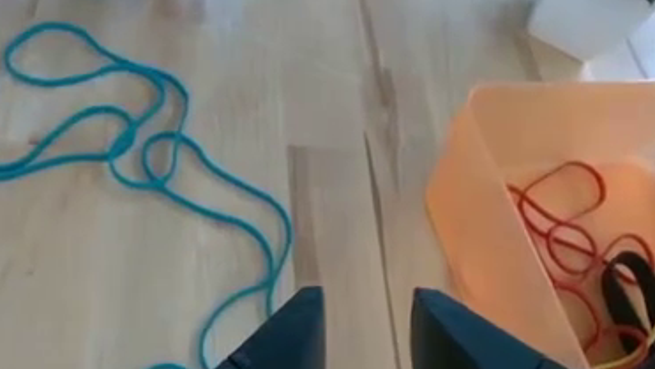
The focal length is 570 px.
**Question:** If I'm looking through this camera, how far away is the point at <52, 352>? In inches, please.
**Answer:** 8.5

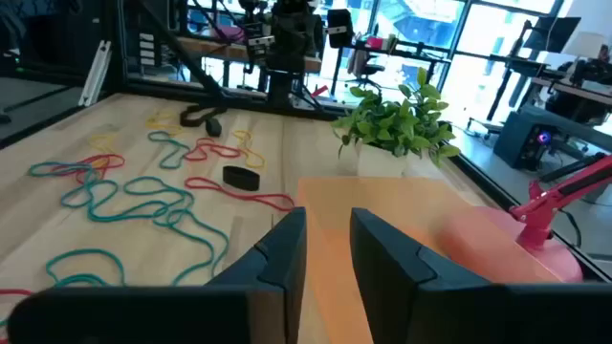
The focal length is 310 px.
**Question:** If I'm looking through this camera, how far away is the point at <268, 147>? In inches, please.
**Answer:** 21.6

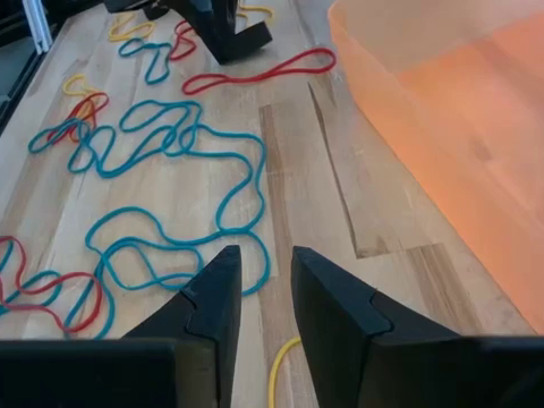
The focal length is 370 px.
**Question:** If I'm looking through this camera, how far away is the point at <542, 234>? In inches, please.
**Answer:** 7.4

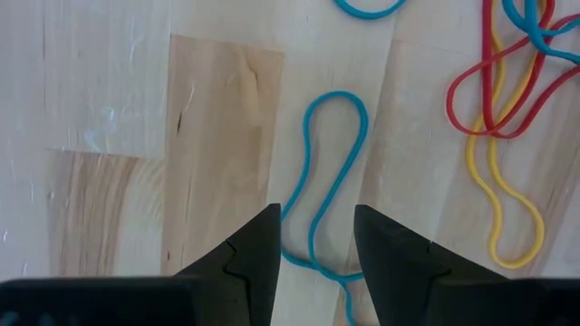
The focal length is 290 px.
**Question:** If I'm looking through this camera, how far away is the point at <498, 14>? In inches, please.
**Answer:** 4.9

